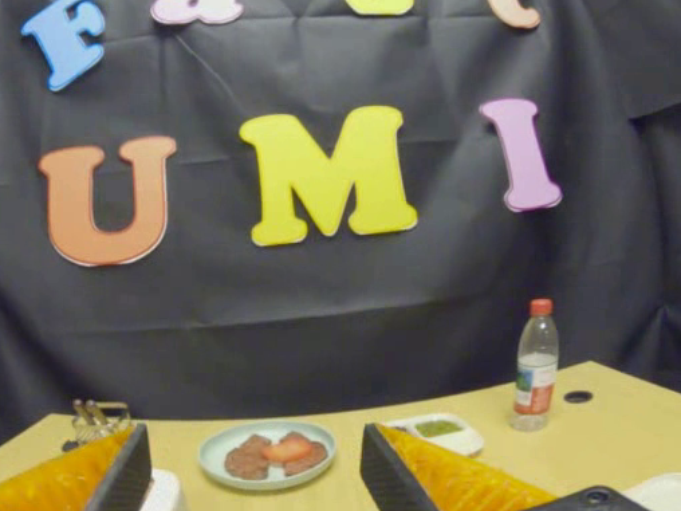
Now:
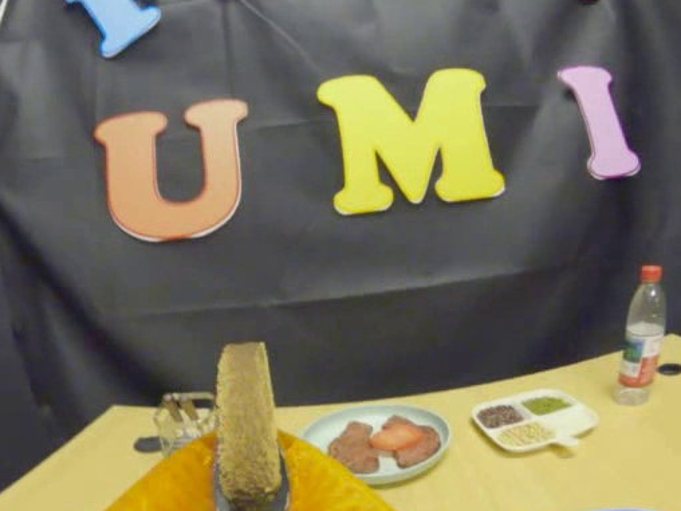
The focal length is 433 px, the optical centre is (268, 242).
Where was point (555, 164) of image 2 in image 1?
[472, 197]
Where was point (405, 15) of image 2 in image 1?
[331, 53]
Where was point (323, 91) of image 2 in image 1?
[245, 130]
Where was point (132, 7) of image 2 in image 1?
[78, 43]
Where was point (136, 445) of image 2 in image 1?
[62, 447]
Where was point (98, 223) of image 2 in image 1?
[39, 248]
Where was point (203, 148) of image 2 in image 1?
[134, 181]
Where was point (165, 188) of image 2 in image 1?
[99, 218]
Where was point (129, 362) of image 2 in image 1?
[66, 375]
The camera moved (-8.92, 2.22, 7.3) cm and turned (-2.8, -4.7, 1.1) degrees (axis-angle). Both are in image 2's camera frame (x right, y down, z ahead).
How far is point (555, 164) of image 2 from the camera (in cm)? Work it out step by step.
Match in image 1: (472, 197)
Lens distortion: too large to triangulate
Depth ≈ 72.4 cm
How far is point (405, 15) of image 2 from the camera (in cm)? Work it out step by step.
Match in image 1: (331, 53)
Lens distortion: too large to triangulate
Depth ≈ 76.1 cm
